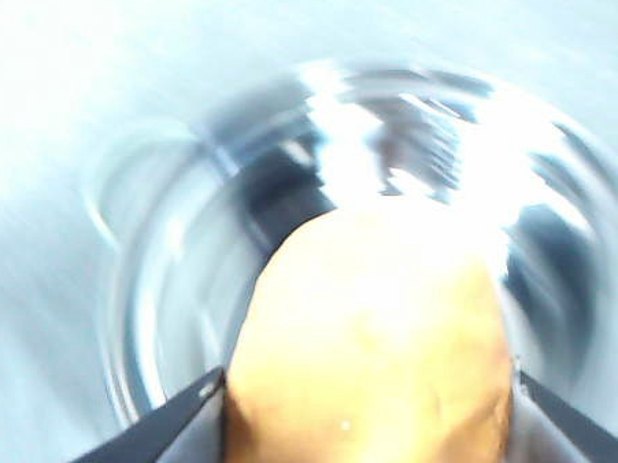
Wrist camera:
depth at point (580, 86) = 45.0 cm.
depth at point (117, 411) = 38.7 cm.
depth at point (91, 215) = 44.5 cm.
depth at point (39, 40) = 51.4 cm.
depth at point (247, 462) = 11.4 cm.
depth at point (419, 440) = 10.0 cm.
